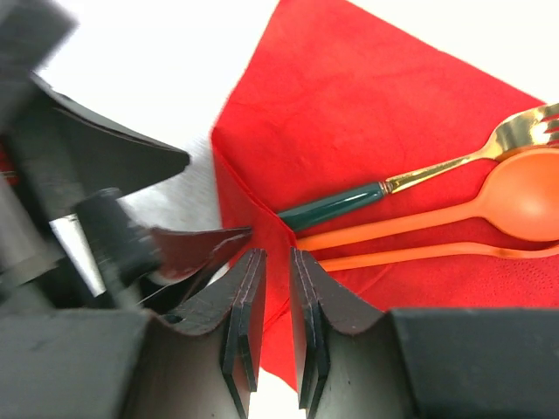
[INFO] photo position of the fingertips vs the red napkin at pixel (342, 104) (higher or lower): lower
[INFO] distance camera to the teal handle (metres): 0.186
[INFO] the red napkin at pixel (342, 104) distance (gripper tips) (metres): 0.089
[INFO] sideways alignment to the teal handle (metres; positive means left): -0.020
